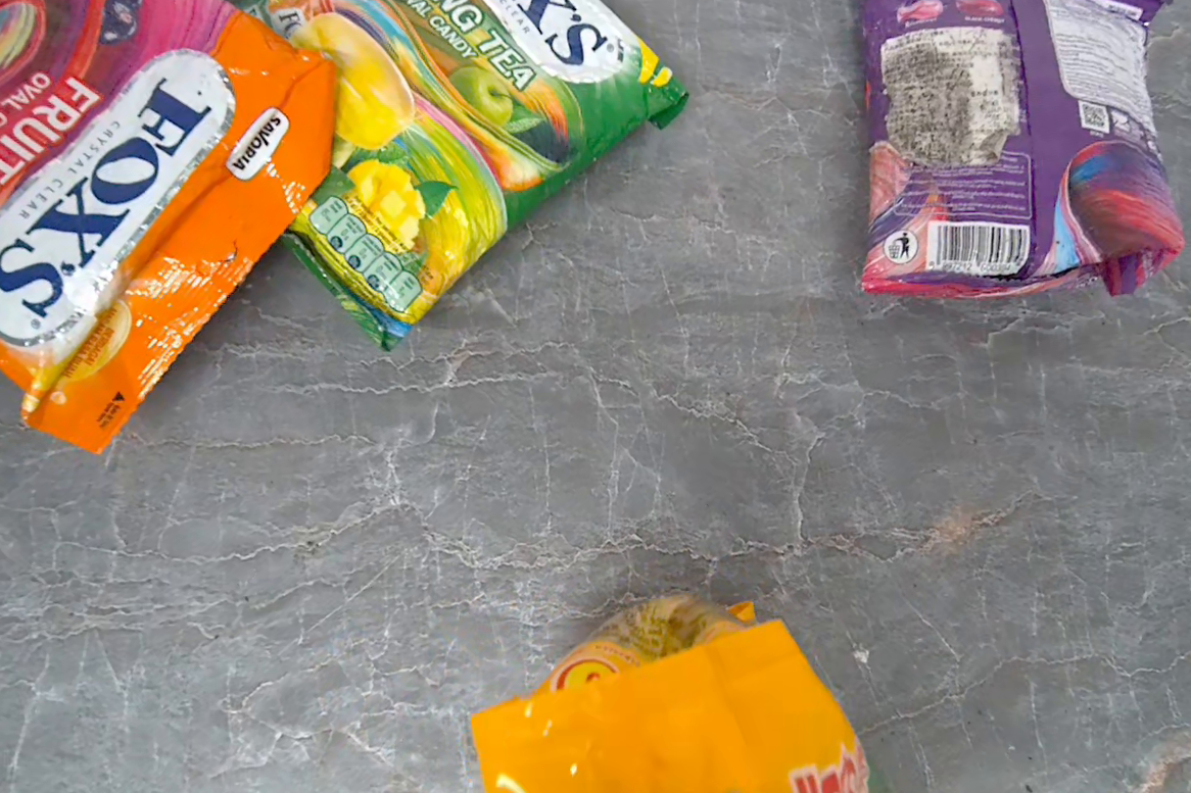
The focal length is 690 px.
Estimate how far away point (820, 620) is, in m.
0.25
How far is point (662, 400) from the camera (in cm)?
26.0
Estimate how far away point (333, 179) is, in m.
0.23
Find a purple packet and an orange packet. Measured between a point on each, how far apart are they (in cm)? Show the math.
Purple packet: pixel (1019, 198), depth ≈ 25.1 cm
Orange packet: pixel (46, 126), depth ≈ 20.5 cm
Gap in the image plane ≈ 31.4 cm
Depth gap = 25.1 - 20.5 = 4.6 cm
Distance = sqrt(gap in the image plane^2 + depth gap^2) = sqrt(31.4^2 + 4.6^2) = 31.7 cm
